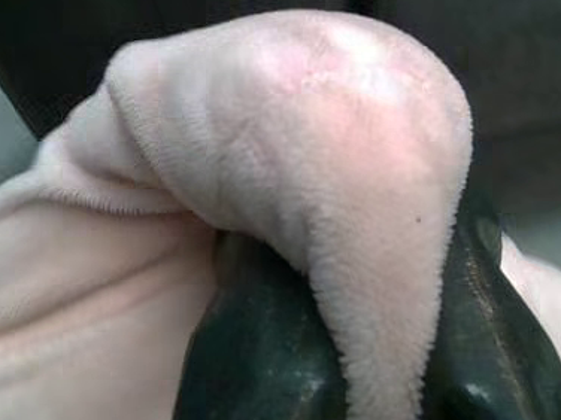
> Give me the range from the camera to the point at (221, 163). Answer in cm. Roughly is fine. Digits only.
7
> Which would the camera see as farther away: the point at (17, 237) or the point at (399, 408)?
point at (17, 237)
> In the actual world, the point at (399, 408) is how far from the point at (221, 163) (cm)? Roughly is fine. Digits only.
3
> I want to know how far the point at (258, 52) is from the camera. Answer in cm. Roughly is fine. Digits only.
7
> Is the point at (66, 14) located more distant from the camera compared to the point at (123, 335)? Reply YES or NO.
YES
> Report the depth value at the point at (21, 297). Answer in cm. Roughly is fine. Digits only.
10
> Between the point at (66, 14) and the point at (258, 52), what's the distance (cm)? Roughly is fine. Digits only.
27
